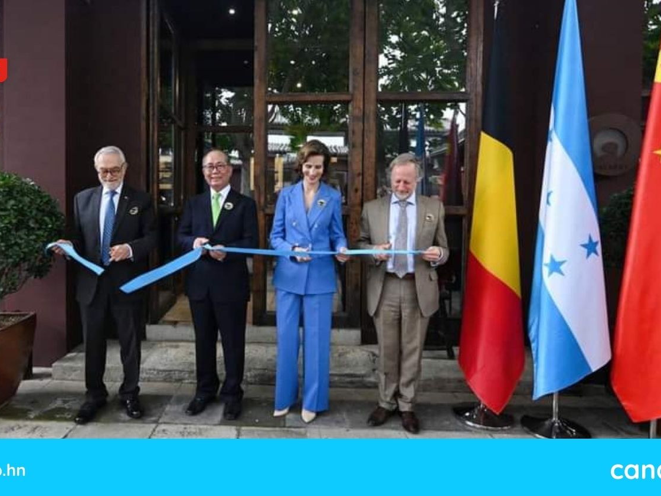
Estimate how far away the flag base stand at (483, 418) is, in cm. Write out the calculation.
Edge pixels: (452, 408), (513, 426)
Actual size ≈ 39.9 cm
Size in the image = √((513 − 452)² + (426 − 408)²) = 64 px
Focal length ≈ 460 px
Depth = focal length × actual size ÷ size in the image = 460 × 39.9 ÷ 64 = 286.8 cm
